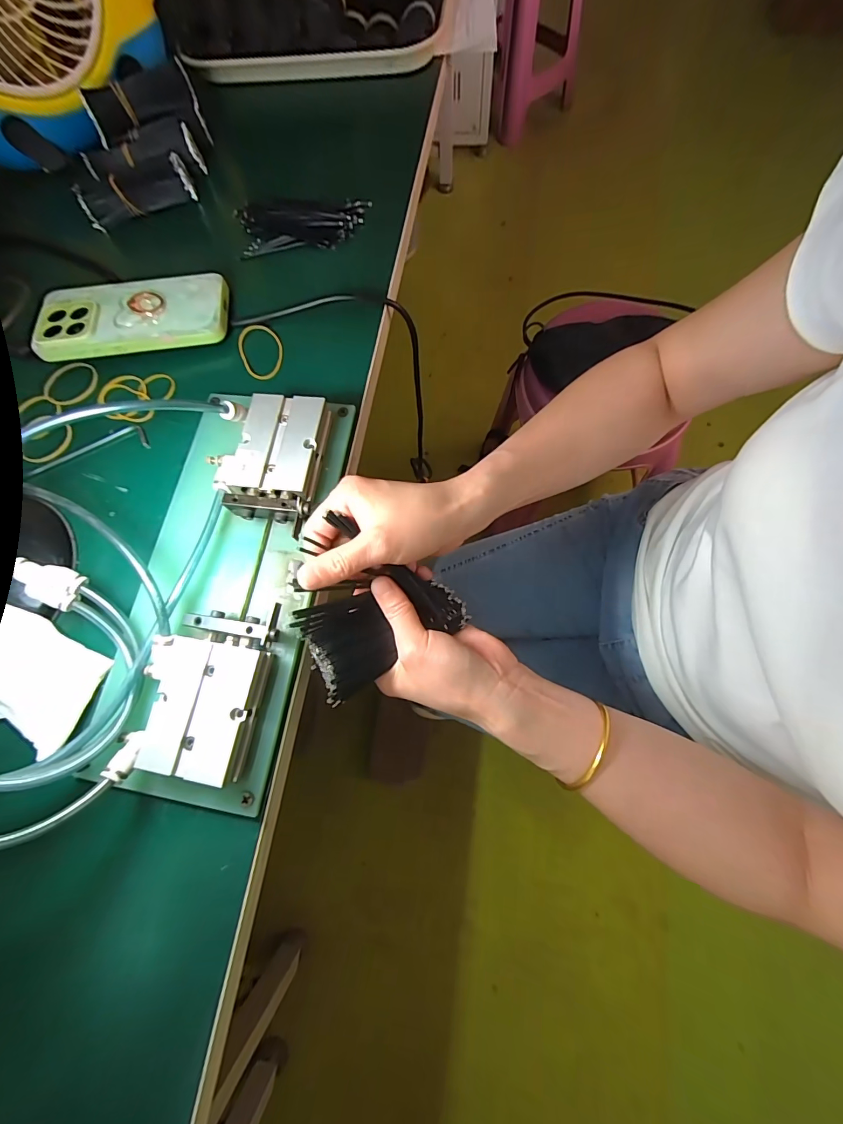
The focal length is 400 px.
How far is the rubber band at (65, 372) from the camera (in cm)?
34.5
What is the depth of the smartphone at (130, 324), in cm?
34.0
